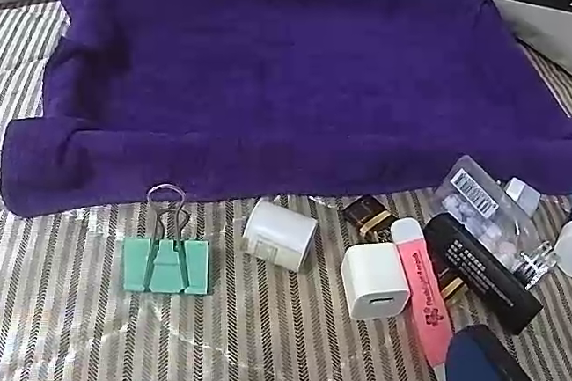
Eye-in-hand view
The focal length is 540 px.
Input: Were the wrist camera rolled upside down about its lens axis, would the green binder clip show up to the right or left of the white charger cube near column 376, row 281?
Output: right
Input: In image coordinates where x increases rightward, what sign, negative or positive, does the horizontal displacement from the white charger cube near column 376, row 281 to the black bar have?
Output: positive
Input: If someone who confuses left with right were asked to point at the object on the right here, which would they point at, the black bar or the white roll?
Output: the white roll
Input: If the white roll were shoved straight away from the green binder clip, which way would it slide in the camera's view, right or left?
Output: right
